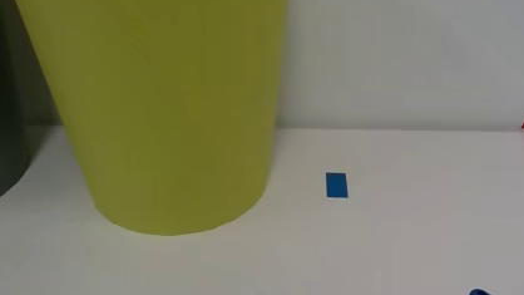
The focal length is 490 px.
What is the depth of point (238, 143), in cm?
36.4
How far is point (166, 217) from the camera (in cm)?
37.5
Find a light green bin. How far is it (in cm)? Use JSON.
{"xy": [162, 44], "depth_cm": 28.7}
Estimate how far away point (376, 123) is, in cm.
54.3
